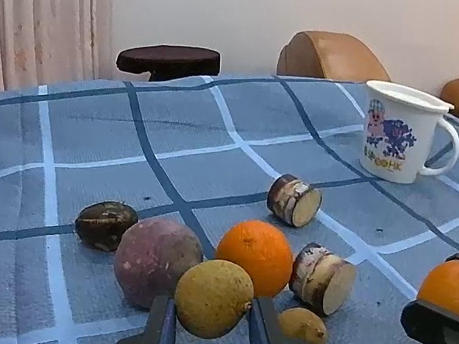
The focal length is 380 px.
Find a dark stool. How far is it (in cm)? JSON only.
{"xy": [169, 61], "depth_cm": 197.1}
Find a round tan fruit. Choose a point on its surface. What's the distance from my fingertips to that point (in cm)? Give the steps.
Where the fingertips would meet: at (207, 309), depth ≈ 13.1 cm
Round tan fruit: at (214, 299), depth ≈ 11.5 cm
Ahead = object depth − fingertip depth = 11.5 − 13.1 = -1.6 cm
Right of the fingertips ≈ 0.2 cm
Down from the fingertips ≈ -0.7 cm
Total distance = √(ahead² + right² + down²) = √((-1.6)² + 0.2² + (-0.7)²) = 1.8 cm
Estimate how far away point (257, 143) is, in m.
0.42
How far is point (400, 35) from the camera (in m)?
2.18
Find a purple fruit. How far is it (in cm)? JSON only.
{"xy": [156, 262], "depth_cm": 18.7}
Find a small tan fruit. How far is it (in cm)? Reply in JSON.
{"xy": [304, 326], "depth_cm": 17.7}
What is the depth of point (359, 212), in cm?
31.4
